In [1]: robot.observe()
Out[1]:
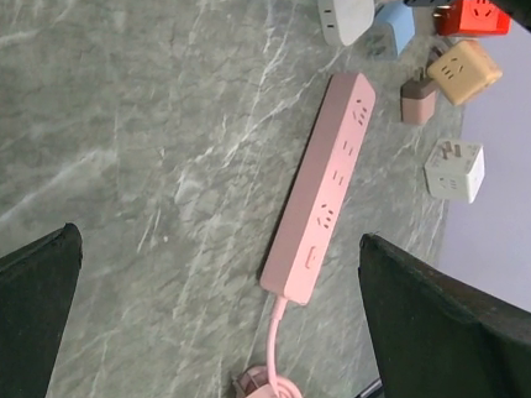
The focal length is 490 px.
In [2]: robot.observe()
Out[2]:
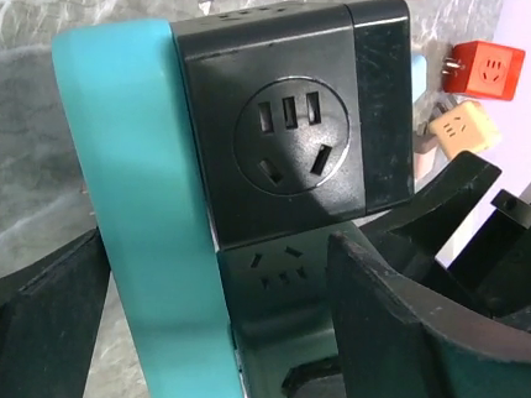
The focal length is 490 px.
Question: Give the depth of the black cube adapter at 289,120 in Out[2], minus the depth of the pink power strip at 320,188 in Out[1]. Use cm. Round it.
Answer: -27 centimetres.

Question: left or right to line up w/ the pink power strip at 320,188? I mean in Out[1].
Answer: Right.

